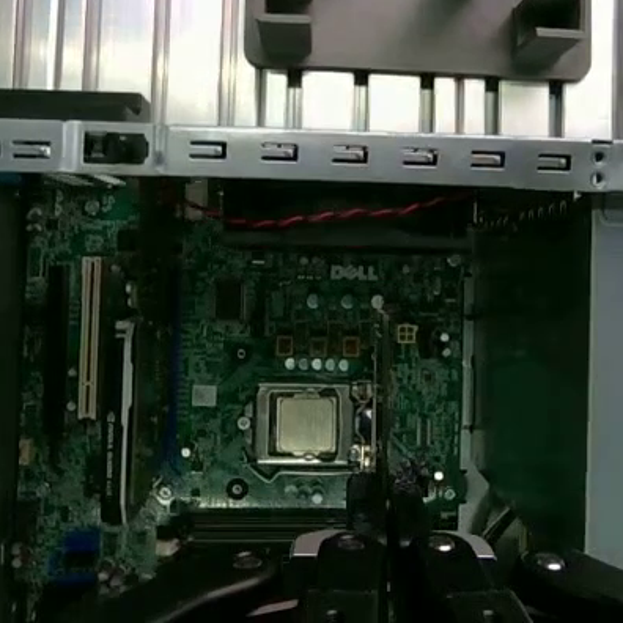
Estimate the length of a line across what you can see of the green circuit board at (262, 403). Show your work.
True span ≈ 24.2 cm
Edges: (22, 394), (459, 412)
Span in pixels = sqrt((459 - 22)^2 + (412 - 394)^2) = 437 px
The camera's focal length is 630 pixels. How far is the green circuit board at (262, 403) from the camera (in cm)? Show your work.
Depth = focal length * true span / span in pixels = 630 * 24.2 / 437 = 34.9 cm
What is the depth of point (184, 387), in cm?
34.5
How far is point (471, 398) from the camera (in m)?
0.361
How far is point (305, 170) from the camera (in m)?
0.195
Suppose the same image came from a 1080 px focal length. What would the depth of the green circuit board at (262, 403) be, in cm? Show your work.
Depth = focal length * true span / span in pixels = 1080 * 24.2 / 437 = 59.8 cm
